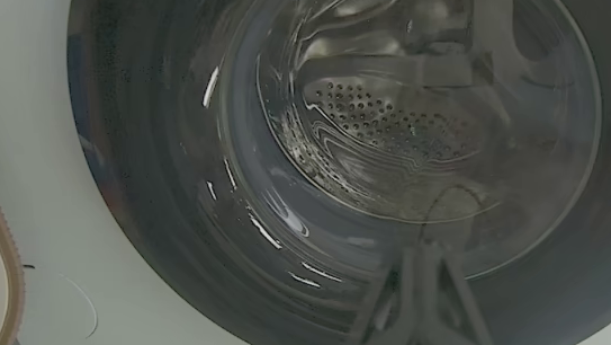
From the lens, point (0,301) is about 521 millimeters away.
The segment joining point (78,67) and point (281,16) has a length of 149 millimeters.
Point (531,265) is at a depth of 462 millimeters.
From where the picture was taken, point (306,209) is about 543 millimeters away.
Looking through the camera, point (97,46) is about 441 millimeters away.
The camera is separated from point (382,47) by 469 millimeters.
